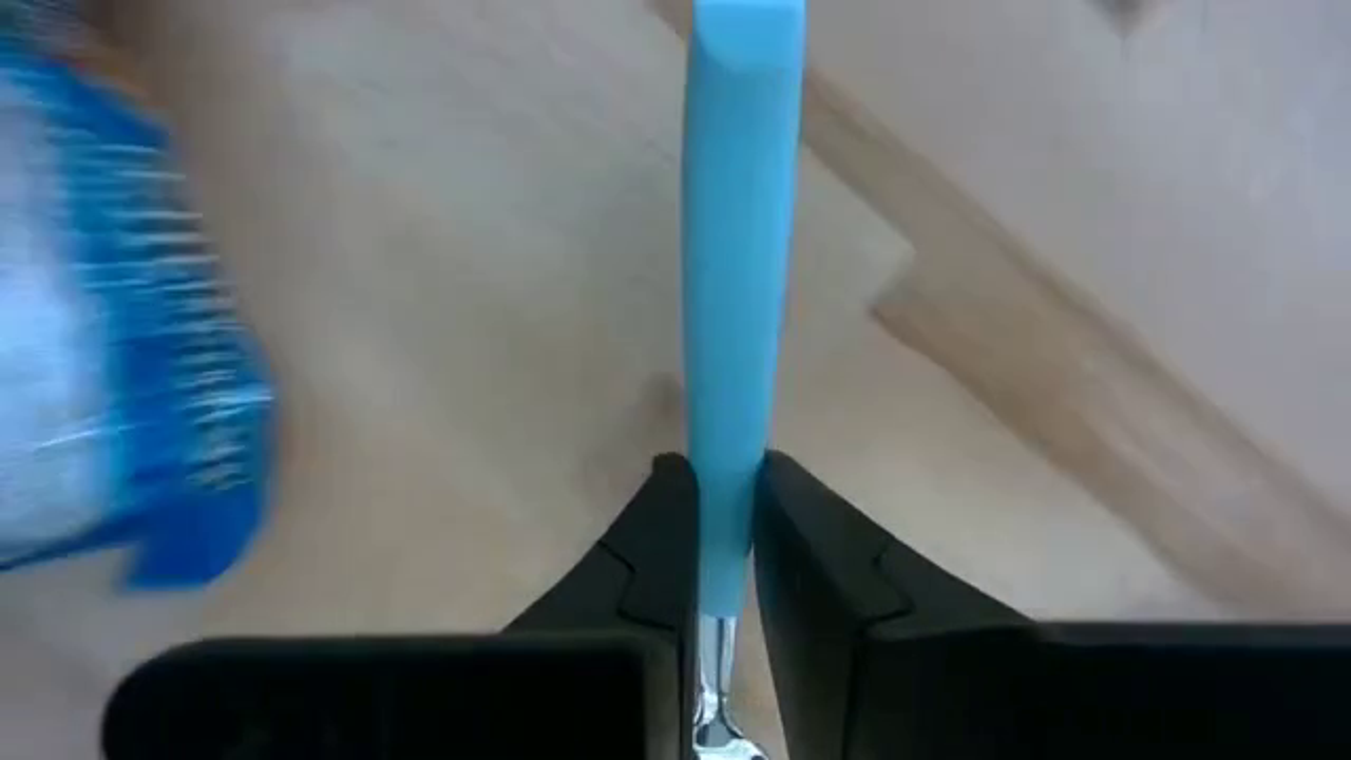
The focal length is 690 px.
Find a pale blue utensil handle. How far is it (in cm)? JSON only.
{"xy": [744, 85], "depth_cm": 8.2}
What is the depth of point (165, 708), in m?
0.04
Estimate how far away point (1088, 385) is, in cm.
11.7
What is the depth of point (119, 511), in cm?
10.9
